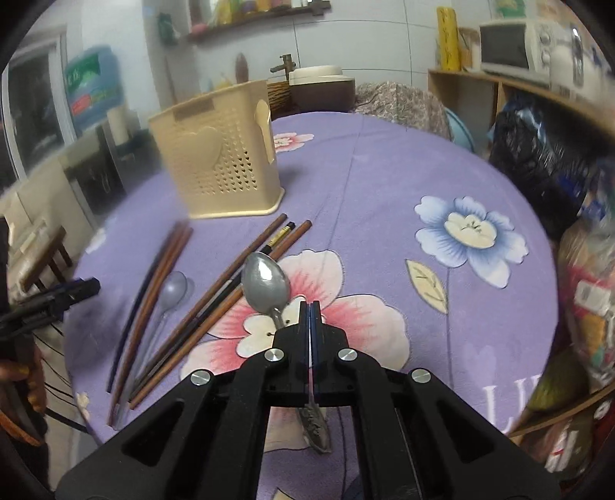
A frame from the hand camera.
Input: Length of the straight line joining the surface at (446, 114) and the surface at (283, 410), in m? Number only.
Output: 0.994
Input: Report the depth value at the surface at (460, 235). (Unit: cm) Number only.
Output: 20.9
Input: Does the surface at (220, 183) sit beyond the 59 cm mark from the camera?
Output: No.
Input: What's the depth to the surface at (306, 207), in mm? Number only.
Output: 279
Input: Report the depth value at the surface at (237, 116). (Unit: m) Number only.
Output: 0.197
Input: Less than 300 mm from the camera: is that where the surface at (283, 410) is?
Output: Yes.
